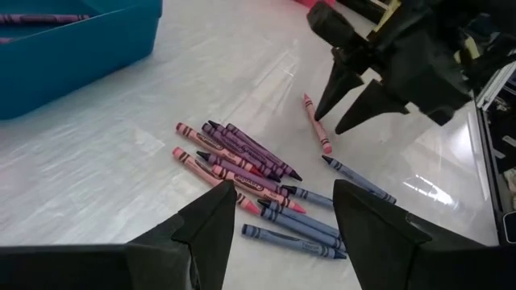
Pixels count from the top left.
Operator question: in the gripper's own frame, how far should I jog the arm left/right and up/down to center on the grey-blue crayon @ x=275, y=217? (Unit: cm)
0.2 cm to the right, 7.2 cm down

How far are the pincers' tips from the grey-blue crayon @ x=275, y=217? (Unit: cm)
11.3 cm

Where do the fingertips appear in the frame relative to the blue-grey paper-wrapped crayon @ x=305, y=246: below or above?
above

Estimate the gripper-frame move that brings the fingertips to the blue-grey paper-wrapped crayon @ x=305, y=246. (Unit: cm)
2.6 cm to the right, 9.1 cm down, 7.4 cm forward

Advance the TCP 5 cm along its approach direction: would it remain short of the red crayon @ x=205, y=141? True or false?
true

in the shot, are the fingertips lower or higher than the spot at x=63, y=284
higher

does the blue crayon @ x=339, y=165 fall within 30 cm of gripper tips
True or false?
true

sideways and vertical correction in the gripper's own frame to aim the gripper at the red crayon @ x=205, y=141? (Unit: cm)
6.1 cm to the left, 2.1 cm down

